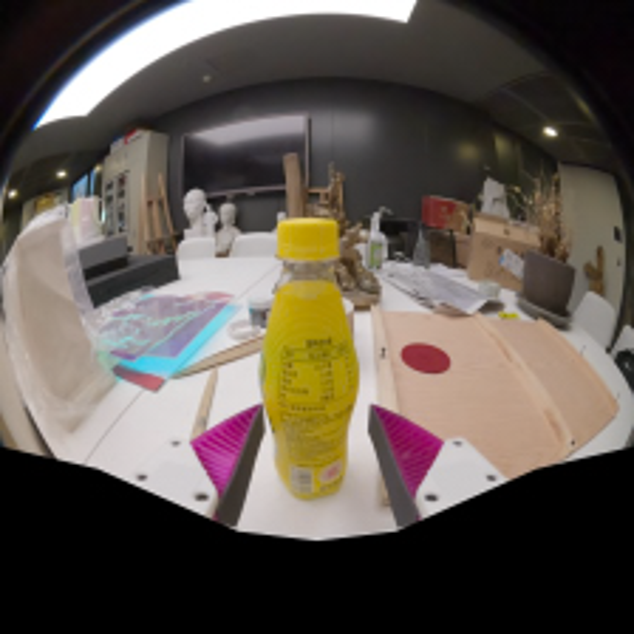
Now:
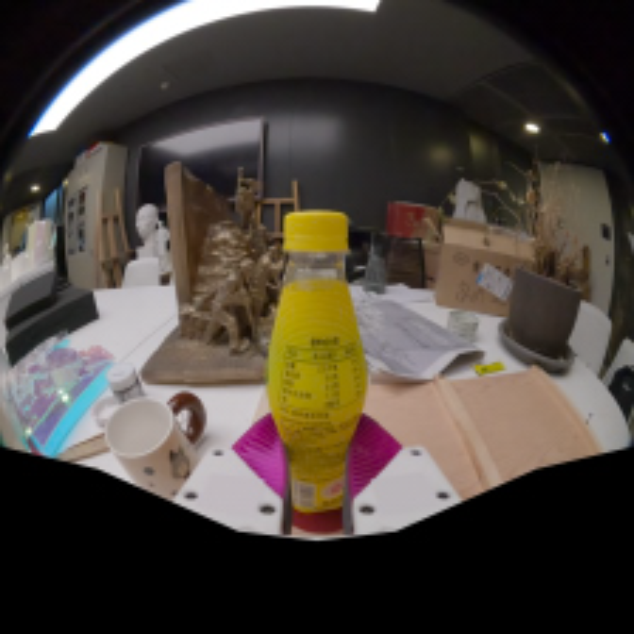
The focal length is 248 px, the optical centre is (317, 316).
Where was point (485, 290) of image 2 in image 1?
[506, 269]
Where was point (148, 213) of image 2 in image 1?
[196, 197]
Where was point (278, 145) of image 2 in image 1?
[321, 139]
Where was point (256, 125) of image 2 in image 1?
[300, 120]
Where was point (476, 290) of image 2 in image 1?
[499, 269]
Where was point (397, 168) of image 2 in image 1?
[430, 164]
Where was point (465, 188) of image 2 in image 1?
[491, 187]
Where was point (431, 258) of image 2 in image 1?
[462, 248]
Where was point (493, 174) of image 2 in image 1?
[516, 172]
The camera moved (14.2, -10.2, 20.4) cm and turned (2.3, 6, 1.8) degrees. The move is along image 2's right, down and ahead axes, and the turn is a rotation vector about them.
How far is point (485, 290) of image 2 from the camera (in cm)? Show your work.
In image 1: (506, 269)
Lens distortion: too large to triangulate
Depth ~ 67.7 cm
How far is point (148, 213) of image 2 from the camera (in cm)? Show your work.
In image 1: (196, 197)
Lens distortion: too large to triangulate
Depth ~ 188.5 cm
